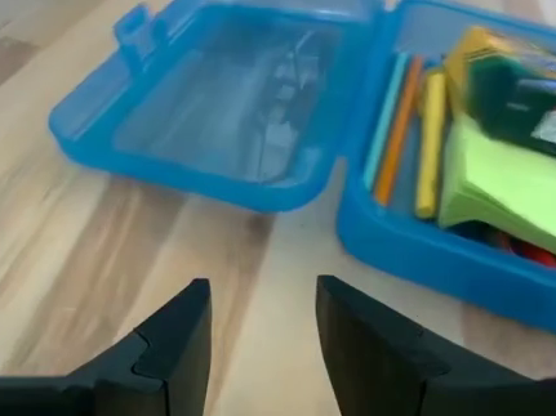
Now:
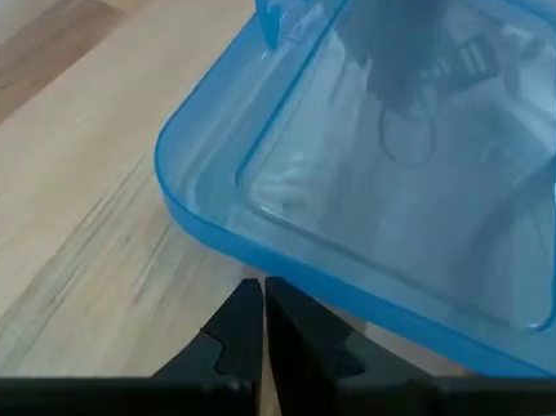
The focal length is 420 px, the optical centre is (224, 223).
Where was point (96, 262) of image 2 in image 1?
[18, 184]
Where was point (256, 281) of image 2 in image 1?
on the gripper
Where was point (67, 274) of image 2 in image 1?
[1, 192]
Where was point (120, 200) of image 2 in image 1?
[34, 152]
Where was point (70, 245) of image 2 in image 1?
[3, 178]
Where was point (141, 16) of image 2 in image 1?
[52, 47]
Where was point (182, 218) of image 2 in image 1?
[68, 153]
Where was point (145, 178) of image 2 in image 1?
[50, 139]
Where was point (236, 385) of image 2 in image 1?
on the gripper
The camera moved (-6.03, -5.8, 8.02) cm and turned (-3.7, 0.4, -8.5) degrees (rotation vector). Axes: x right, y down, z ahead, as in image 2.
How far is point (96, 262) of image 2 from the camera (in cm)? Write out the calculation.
Same point in image 1: (18, 184)
Lens distortion: small
With the camera's turn undone = (18, 184) rotated by (3.7, -0.4, 8.5) degrees = (22, 126)
Shift in y = 126 − 262 = -136 px
Pixels from centre = 126 − 223 = -97 px
Depth = (focal length × move down − pixels from centre × move ahead) ÷ shift = (420 × (-5.8) − (-97) × 8.02) ÷ (-136) = (-2436 − (-777.94)) ÷ (-136) = -1658.06 ÷ (-136) = 12.2 cm
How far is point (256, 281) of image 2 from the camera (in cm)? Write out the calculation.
Same point in image 1: it moves with the camera, so can't triangulate
Depth ≈ 10.5 cm
